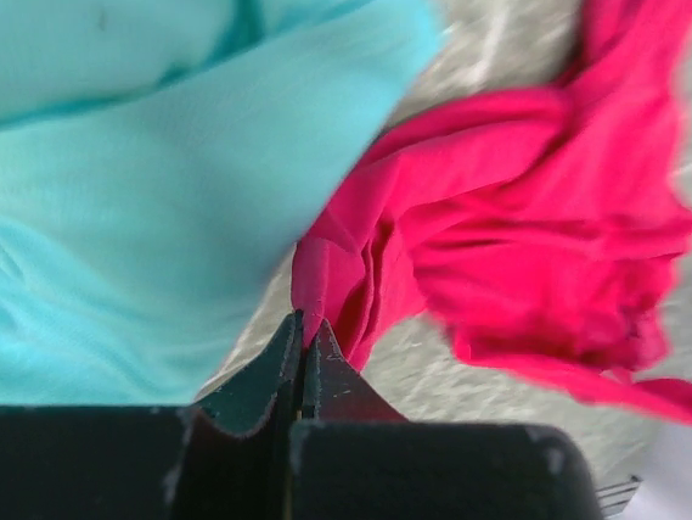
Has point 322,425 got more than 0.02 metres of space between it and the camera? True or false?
True
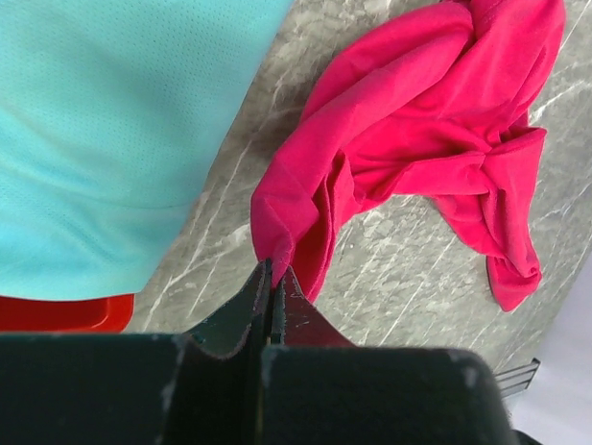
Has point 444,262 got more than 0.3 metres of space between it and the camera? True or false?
True
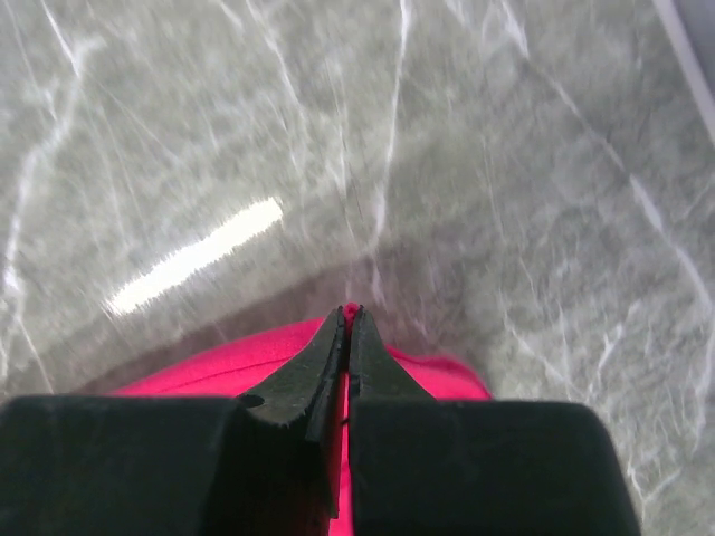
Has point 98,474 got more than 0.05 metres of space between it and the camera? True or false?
False
